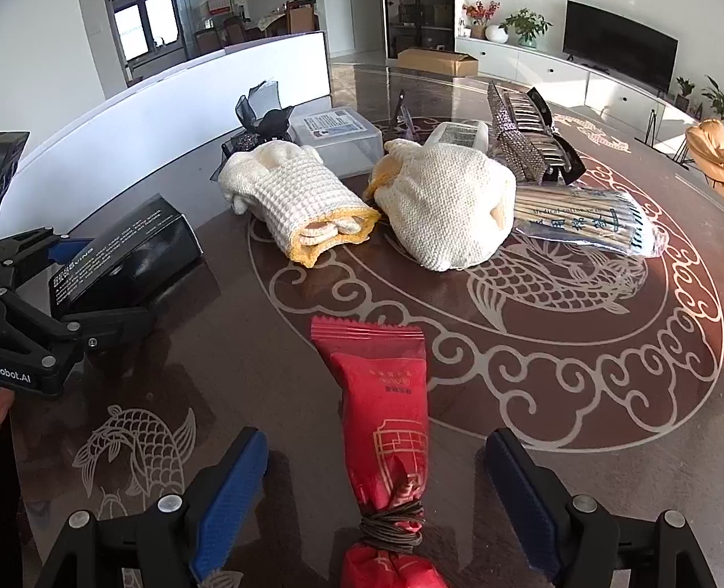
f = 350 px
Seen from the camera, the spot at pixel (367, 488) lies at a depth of 8.4 centimetres.
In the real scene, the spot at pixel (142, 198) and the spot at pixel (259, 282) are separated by 21.9 centimetres, point to point.
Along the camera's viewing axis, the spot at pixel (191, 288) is 18.4 centimetres out.
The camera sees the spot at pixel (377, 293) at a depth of 16.7 centimetres.
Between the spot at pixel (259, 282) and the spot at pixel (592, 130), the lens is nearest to the spot at pixel (259, 282).
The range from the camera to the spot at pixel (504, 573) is 8.0 centimetres.
